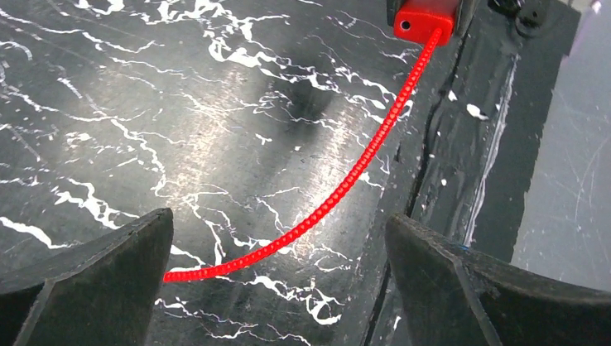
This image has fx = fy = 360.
lens-to-pixel x=227, y=12 distance (centimeters): 36
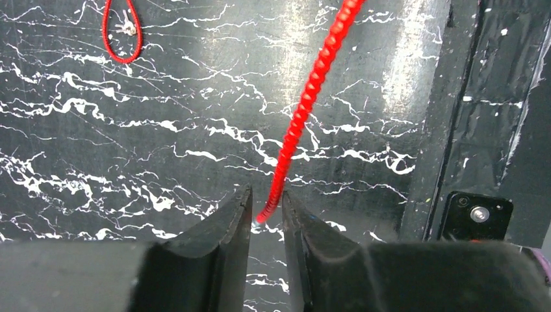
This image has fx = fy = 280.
lens-to-pixel x=531, y=254 distance (centimeters): 34
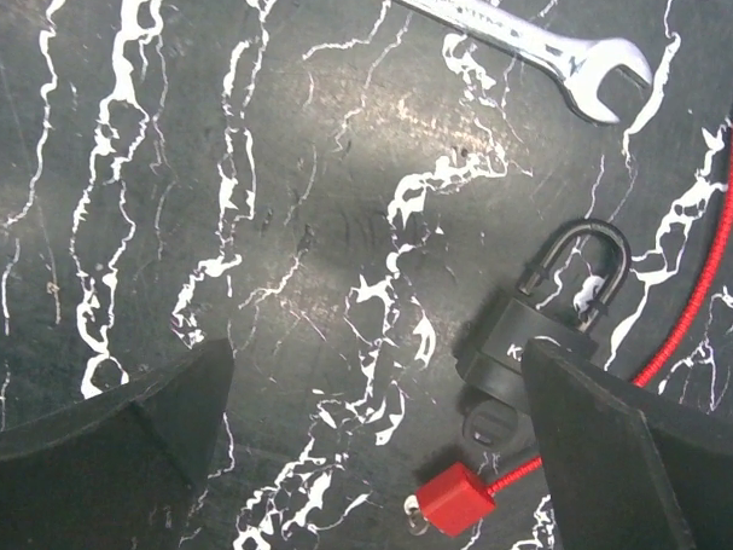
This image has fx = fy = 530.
lens-to-pixel x=360, y=58 distance (centimeters): 25
